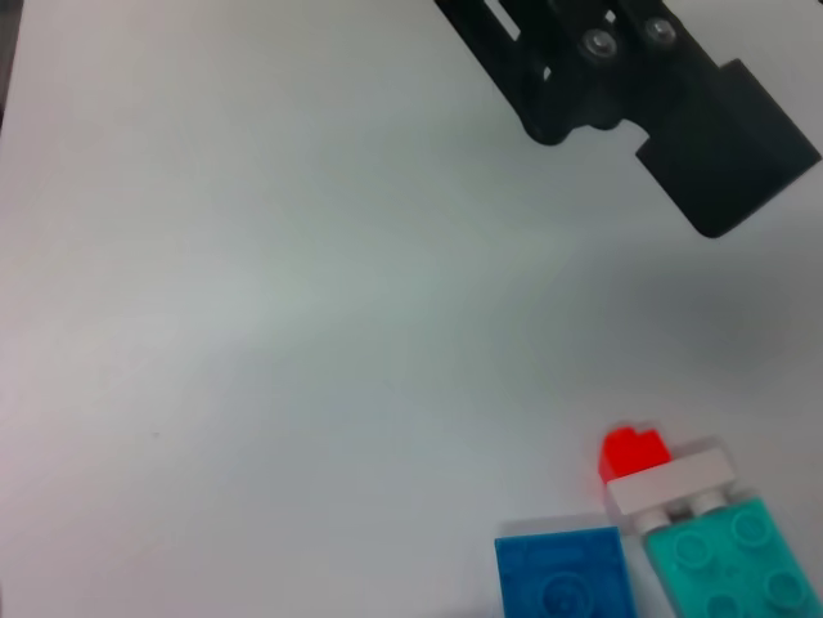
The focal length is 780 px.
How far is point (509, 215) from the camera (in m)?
0.277
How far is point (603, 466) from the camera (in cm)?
21.4
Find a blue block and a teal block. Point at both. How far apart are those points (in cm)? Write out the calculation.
Blue block: at (567, 573), depth ≈ 19.5 cm
Teal block: at (724, 563), depth ≈ 19.3 cm
Difference across the image ≈ 3.8 cm
Depth difference = 19.5 − 19.3 = 0.2 cm
Distance = √(difference across the image² + depth difference²) = √(3.8² + 0.2²) = 3.8 cm
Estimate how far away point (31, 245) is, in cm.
29.7
